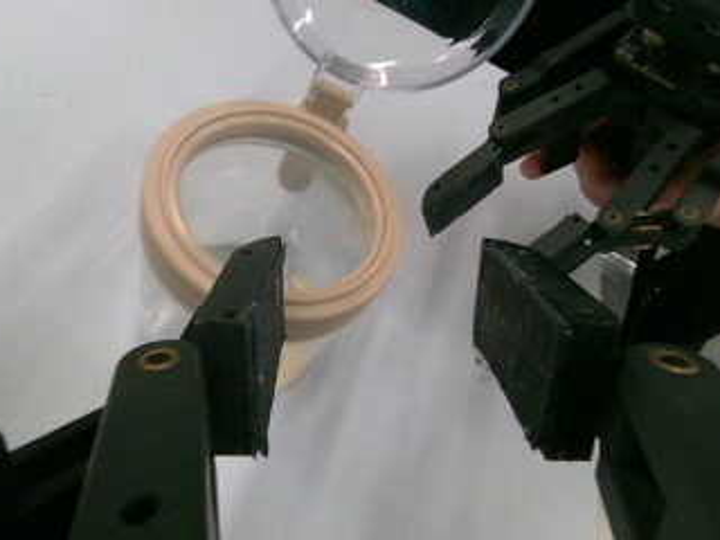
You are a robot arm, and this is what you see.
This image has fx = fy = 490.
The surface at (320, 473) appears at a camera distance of 20.2 centimetres.
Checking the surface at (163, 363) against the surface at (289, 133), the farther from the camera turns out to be the surface at (289, 133).
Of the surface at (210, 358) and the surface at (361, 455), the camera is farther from the surface at (361, 455).
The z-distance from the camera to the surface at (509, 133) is 20.2 centimetres.
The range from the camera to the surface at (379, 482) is 21.0 centimetres.
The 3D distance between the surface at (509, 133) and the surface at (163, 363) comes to 17.4 centimetres.
